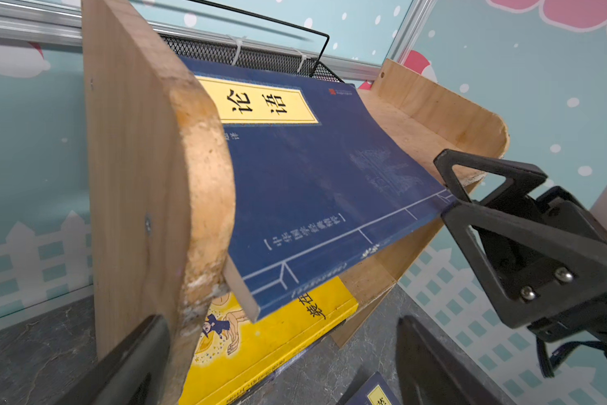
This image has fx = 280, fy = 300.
Prompt: Turned a quarter turn counterclockwise, would the yellow book @ <240, 350> sit above the top navy book @ <334, 194> in the picture?
Response: no

Prompt: With x increasing to the right across the image, is the x-coordinate of the yellow book @ <240, 350> less than that of the top navy book @ <334, 194>?
Response: yes

Prompt: Of the top navy book @ <334, 194> and the yellow book @ <240, 350>, is the yellow book @ <240, 350> the one that isn't nearer the camera?
Response: yes

